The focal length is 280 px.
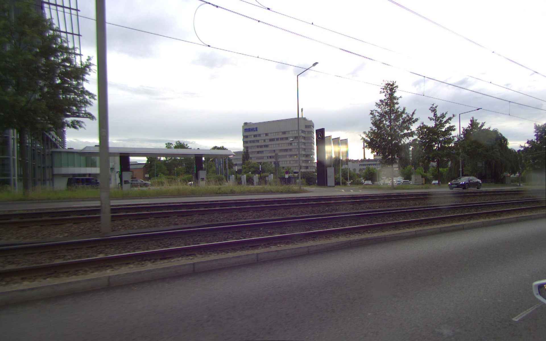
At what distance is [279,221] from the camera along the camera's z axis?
8.38 meters

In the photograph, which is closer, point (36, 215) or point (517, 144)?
point (36, 215)

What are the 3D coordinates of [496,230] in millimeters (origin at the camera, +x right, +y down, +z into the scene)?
(5893, 1489, 7441)

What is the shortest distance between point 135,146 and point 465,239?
31.1m

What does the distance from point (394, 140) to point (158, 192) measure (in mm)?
26371

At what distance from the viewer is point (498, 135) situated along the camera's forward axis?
51264 millimetres

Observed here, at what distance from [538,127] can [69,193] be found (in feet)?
247

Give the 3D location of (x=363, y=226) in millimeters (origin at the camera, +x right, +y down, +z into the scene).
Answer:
(2546, 1479, 8042)

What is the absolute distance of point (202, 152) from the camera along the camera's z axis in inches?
1346

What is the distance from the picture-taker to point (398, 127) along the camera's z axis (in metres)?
34.4

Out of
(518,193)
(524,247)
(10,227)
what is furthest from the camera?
(518,193)

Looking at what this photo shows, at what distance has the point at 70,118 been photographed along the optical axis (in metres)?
19.5

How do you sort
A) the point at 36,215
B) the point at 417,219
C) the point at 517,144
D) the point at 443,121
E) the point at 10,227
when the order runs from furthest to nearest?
the point at 517,144, the point at 443,121, the point at 417,219, the point at 36,215, the point at 10,227

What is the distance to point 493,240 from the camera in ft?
20.6

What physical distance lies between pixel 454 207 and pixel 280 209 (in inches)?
342

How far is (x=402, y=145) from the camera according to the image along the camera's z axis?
34503 mm

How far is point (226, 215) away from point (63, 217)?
4.25 meters

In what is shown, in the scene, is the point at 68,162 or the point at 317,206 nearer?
the point at 317,206

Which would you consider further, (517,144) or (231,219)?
(517,144)

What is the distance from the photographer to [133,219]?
25.1ft

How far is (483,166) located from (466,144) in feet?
25.9

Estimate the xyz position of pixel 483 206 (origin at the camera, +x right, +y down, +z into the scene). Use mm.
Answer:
(10532, 1627, 14145)

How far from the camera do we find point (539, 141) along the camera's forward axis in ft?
182
